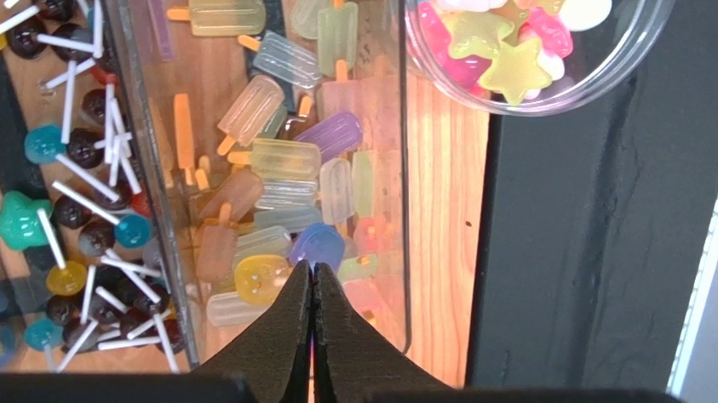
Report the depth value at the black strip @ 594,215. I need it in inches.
10.8
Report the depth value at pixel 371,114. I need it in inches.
9.4
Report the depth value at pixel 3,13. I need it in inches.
7.4
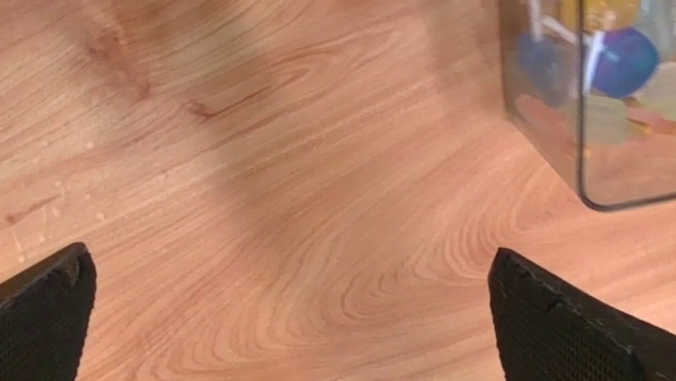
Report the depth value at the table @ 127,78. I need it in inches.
8.8
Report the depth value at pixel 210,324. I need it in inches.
10.5
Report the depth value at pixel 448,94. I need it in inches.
9.4
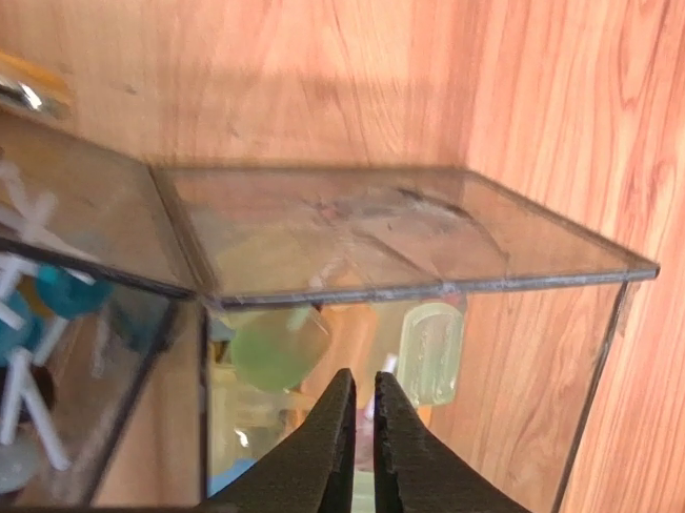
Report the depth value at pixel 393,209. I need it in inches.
6.0
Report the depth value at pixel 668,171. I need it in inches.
7.8
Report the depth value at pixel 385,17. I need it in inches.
6.1
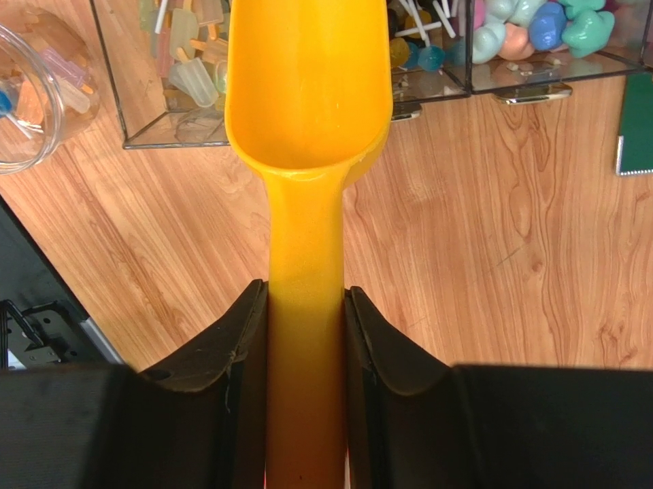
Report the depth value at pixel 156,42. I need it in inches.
10.1
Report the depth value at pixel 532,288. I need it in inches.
14.0
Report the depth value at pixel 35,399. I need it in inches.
1.3
